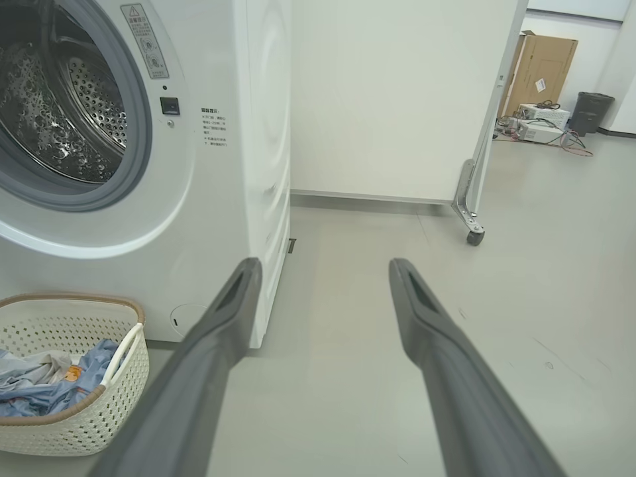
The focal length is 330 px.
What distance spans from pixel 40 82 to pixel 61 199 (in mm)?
373

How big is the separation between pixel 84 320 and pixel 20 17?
0.553 m

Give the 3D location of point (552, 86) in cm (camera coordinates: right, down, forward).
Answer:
(188.6, -122.3, 265.8)

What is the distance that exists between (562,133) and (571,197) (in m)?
1.002

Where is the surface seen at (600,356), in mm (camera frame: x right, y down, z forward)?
(604, 252, 664)

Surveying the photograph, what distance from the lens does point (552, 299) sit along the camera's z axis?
823mm

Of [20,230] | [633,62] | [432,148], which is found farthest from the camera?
[633,62]

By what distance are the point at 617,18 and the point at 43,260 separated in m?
3.724

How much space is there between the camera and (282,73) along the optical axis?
67.2cm

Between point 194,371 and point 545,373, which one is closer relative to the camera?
point 194,371

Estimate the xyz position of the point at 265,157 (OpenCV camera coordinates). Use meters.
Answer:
(-0.088, -0.136, 0.551)

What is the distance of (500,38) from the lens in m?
0.890

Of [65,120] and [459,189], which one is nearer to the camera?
[65,120]

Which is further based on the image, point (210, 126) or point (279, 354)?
point (279, 354)

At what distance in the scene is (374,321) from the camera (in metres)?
0.730

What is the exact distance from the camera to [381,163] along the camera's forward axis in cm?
108.0

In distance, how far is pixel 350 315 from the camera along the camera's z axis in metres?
0.742

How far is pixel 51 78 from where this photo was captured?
2.230 ft

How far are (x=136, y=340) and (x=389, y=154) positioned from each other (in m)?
0.885

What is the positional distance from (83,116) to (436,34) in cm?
89.6

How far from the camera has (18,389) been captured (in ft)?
1.490

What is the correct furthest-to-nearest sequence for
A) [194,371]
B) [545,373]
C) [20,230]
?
1. [545,373]
2. [20,230]
3. [194,371]

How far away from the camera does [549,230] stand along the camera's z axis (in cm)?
115.3
